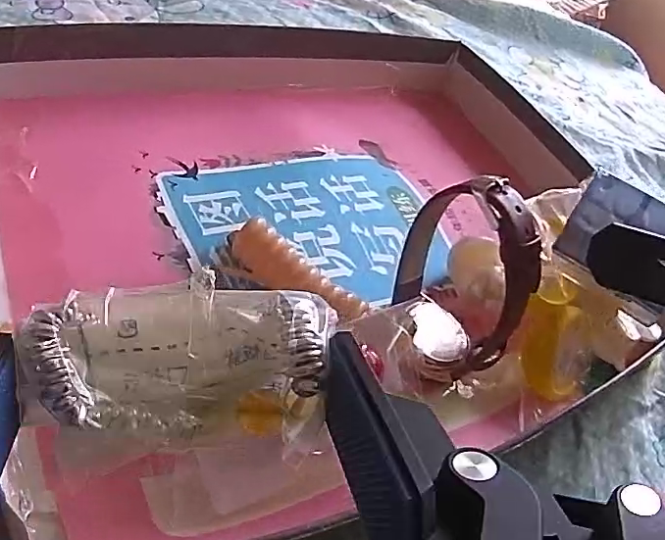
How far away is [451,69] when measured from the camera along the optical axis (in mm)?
377

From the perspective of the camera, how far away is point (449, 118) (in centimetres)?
36.6

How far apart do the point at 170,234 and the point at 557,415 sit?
152 millimetres

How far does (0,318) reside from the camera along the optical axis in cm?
17.2

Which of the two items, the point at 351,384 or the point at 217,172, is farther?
the point at 217,172

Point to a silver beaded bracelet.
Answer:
(172,361)

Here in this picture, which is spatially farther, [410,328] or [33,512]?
[410,328]

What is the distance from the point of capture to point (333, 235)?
250 mm

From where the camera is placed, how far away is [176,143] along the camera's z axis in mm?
259

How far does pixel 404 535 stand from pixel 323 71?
0.29 m

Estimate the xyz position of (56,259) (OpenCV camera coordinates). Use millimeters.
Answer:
(-96, -3, 196)

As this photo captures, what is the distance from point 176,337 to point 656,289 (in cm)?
13.2

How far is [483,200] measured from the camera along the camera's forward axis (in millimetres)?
185

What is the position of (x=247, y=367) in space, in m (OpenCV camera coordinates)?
(-0.016, 0.019, 0.118)

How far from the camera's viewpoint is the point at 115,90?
0.872ft

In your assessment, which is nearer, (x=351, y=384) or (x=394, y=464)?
(x=394, y=464)

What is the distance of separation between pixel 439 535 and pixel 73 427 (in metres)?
0.07

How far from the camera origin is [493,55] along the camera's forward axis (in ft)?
1.55
